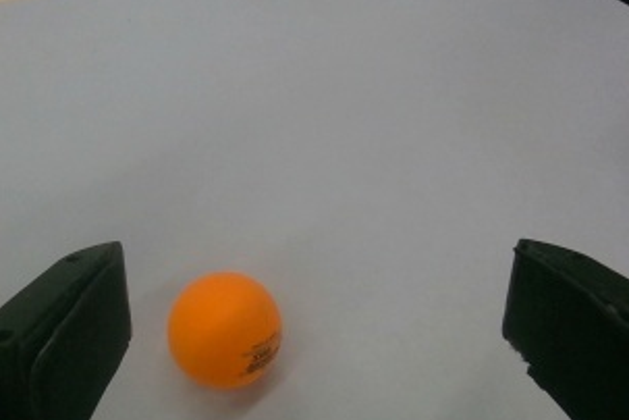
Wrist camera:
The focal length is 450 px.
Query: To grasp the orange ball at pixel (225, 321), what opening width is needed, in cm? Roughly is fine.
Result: It's about 4 centimeters across.
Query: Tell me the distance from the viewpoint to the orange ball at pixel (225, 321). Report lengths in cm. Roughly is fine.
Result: Somewhere near 14 centimeters.
